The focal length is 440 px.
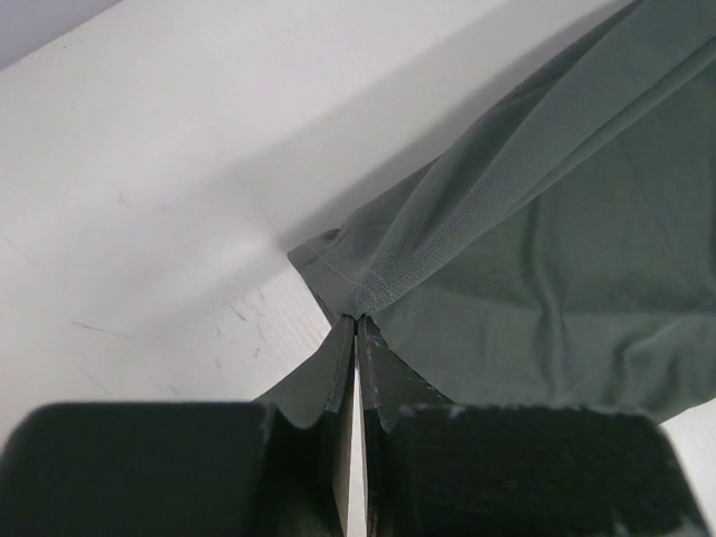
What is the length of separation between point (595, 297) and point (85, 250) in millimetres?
372

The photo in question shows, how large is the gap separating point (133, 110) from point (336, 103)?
14.0 centimetres

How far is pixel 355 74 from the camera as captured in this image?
0.313 m

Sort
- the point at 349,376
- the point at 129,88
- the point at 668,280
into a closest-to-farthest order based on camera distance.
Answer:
the point at 349,376 → the point at 129,88 → the point at 668,280

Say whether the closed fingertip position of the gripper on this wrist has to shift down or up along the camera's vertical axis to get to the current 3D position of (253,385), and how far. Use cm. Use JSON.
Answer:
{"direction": "down", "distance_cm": 6.3}

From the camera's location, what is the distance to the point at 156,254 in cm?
30.8

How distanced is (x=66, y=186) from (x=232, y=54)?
0.482 feet

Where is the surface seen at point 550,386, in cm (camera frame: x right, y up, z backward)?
(14.3, -8.4, -32.9)

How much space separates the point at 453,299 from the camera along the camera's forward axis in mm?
320

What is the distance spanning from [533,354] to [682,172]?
0.590 feet

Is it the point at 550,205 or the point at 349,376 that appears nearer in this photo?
the point at 349,376

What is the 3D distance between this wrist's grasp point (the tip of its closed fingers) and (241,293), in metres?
0.185

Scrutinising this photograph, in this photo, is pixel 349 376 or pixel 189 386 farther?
pixel 189 386

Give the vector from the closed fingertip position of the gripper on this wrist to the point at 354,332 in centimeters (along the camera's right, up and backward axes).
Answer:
(0.0, 0.1, 2.4)

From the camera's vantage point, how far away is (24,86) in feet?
0.964

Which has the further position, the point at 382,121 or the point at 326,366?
the point at 382,121

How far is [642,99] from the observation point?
27.2 cm

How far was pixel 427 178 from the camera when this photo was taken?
0.235 meters

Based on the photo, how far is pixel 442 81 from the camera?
319 mm

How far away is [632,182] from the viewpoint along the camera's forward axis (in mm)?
329

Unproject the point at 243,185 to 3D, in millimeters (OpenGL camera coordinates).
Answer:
(-83, 64, -311)

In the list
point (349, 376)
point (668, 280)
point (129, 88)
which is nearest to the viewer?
point (349, 376)

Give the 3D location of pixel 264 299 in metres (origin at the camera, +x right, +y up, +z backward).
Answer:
(-0.069, -0.017, -0.316)

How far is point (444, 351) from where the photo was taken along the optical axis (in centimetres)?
32.5

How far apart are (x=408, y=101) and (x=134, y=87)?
19.2cm

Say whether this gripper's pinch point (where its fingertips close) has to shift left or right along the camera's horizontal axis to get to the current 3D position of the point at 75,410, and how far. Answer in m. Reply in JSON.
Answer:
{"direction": "left", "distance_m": 0.021}

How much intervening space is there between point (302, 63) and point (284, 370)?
0.723ft
